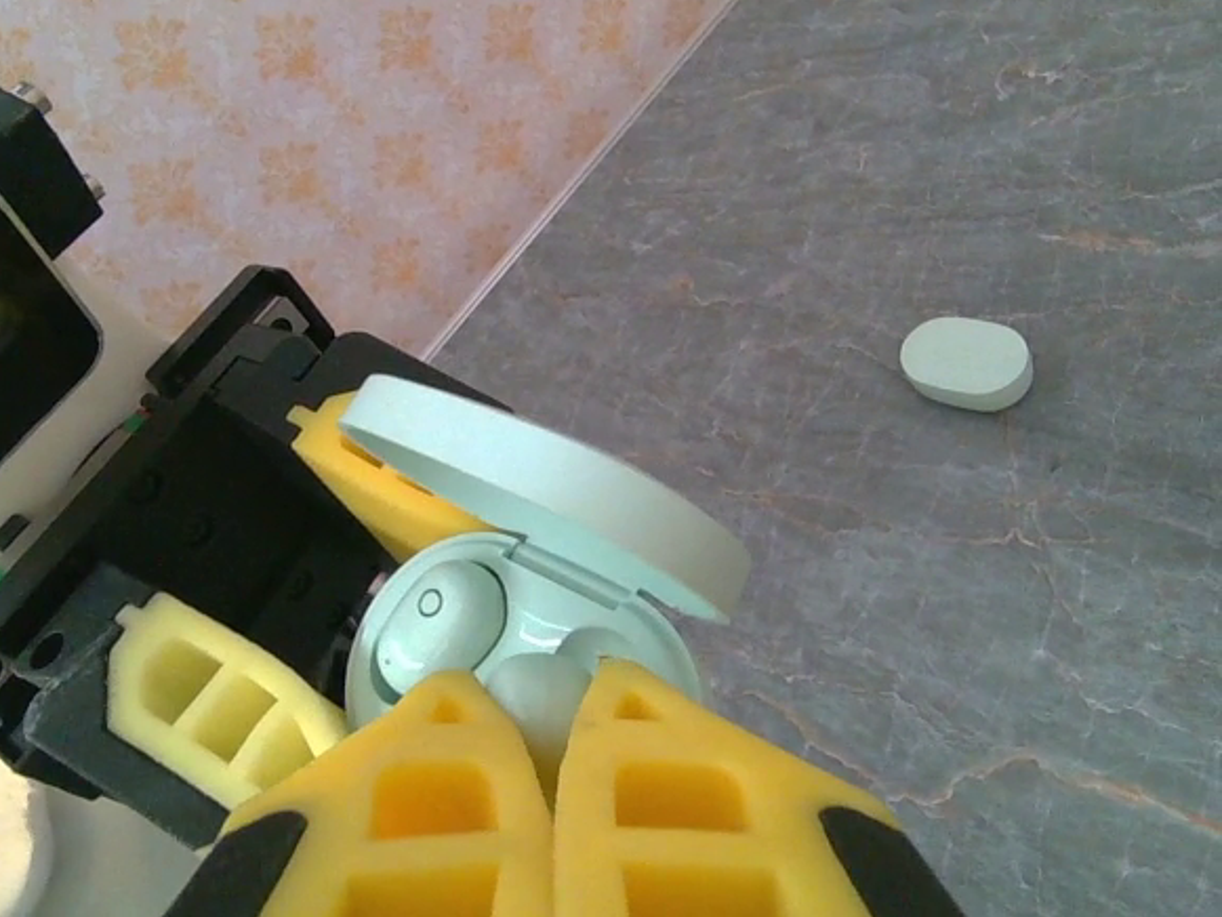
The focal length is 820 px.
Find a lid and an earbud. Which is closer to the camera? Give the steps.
Lid: at (528, 478), depth ≈ 9.0 cm
Earbud: at (449, 619), depth ≈ 11.7 cm
Compare the depths: 9.0 < 11.7
Closer to the camera: lid
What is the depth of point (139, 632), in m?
0.123
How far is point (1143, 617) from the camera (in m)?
0.327
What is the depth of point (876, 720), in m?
0.365
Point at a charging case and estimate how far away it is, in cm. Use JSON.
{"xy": [644, 545], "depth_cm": 8.9}
